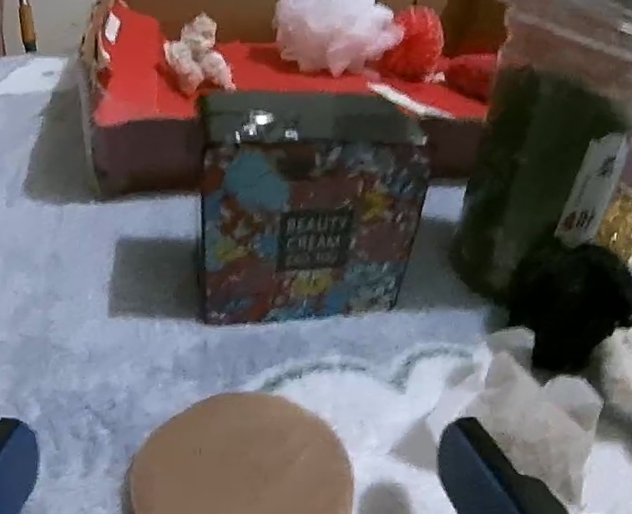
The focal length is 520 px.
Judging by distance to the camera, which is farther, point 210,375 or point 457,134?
point 457,134

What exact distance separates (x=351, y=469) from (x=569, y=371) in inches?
3.59

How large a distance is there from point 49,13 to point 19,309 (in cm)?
129.6

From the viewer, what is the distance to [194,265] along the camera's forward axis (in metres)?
0.185

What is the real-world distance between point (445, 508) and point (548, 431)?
0.038 meters

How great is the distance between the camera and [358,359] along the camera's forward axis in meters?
0.160

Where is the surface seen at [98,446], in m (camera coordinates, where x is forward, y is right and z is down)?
(0.120, -0.057, 0.051)

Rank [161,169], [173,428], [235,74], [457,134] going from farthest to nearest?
1. [235,74]
2. [457,134]
3. [161,169]
4. [173,428]

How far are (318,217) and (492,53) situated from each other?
40.0 centimetres

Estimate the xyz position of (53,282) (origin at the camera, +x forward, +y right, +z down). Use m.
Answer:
(0.167, -0.094, 0.009)

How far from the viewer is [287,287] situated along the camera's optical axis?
0.163 metres

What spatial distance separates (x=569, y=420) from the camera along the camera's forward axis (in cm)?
13.5

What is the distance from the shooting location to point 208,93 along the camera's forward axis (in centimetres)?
15.4

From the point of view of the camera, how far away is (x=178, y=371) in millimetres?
146

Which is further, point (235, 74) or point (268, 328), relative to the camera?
point (235, 74)

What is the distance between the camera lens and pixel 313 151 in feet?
0.445

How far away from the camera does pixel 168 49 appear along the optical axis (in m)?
0.290

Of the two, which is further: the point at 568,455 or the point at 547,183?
the point at 547,183

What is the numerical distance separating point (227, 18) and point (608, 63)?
14.15 inches

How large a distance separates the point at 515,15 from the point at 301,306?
12.4 cm

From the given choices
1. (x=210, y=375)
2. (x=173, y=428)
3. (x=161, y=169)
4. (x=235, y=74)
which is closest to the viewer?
(x=173, y=428)

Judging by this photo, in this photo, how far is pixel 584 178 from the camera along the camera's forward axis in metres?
0.156

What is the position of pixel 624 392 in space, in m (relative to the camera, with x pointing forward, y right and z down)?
(0.140, 0.101, 0.041)
